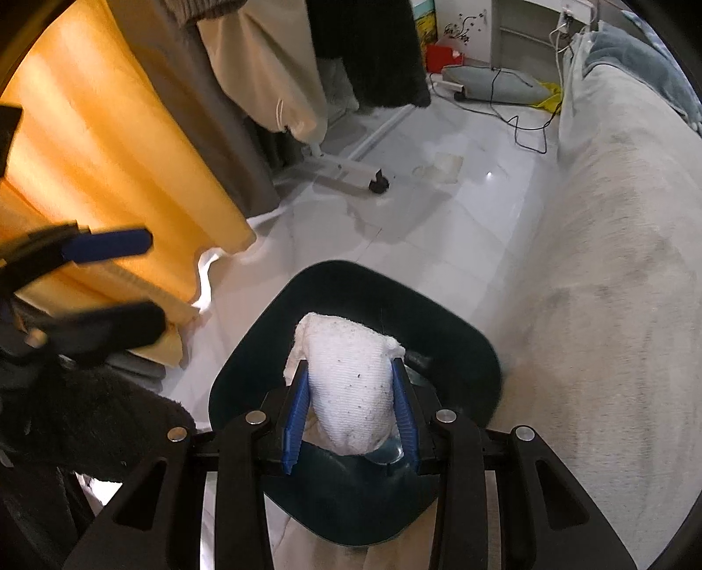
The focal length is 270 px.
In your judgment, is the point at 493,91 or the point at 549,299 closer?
the point at 549,299

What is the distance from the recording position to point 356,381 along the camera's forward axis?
10.5 cm

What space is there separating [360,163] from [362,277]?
0.489m

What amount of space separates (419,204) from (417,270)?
0.185 m

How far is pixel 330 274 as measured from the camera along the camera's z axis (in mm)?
268

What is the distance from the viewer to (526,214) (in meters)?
0.551

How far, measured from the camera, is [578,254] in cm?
15.7

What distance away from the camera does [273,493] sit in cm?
18.1

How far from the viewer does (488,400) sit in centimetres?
17.9

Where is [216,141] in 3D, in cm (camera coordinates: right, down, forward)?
(-27.8, -32.0, 44.3)

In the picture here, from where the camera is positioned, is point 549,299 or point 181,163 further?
point 181,163

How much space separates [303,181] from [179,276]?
0.431 m

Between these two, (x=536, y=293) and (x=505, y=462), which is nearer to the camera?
(x=505, y=462)

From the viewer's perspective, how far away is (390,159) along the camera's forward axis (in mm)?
704

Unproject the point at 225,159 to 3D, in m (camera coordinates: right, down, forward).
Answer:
(-0.277, -0.299, 0.495)

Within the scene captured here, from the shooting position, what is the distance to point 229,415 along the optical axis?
9.31 inches

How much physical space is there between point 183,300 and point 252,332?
44.7 centimetres

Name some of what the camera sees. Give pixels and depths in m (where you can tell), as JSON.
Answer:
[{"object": "orange curtain", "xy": [109, 144]}, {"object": "white sock", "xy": [346, 385], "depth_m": 0.105}]
